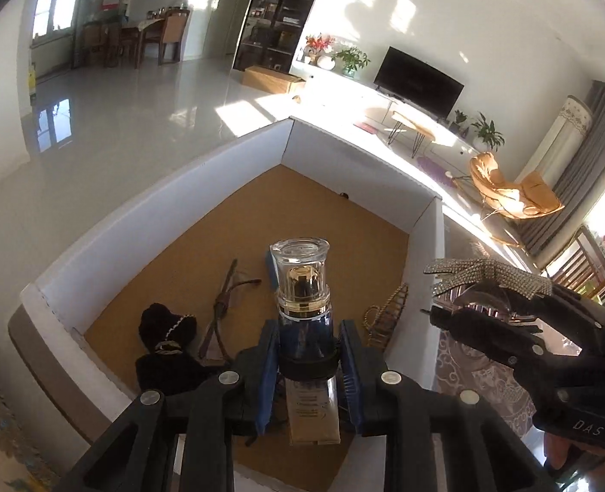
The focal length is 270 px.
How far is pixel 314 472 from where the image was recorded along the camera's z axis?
7.21 inches

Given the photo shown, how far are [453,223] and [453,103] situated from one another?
248.2cm

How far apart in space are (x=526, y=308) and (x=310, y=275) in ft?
0.467

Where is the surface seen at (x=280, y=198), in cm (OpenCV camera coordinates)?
(-3.6, -7.9, 43.4)

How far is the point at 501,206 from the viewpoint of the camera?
1.615 meters

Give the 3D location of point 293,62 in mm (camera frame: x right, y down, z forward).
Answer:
(-108, -2120, 2518)

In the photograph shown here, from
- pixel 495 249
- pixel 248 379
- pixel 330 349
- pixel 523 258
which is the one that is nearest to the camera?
pixel 248 379

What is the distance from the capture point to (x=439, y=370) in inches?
11.67

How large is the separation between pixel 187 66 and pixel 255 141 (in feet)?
12.735

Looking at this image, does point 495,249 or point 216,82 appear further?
point 216,82

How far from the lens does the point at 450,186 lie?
2161 mm

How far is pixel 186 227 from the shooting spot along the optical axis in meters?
0.322

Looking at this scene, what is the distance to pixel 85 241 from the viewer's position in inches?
7.08

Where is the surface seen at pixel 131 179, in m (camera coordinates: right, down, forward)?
(-0.939, -0.375, 1.210)

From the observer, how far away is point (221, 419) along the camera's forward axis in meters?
0.058

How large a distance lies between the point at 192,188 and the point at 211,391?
272mm

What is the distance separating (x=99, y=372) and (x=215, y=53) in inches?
186.94

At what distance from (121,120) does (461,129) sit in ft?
10.726

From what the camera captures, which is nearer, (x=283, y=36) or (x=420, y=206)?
(x=420, y=206)

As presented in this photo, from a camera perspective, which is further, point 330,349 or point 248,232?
point 248,232

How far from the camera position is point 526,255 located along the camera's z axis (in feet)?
6.378

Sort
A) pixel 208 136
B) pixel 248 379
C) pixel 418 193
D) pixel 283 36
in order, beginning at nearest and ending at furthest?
pixel 248 379 → pixel 418 193 → pixel 208 136 → pixel 283 36

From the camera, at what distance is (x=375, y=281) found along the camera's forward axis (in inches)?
14.78
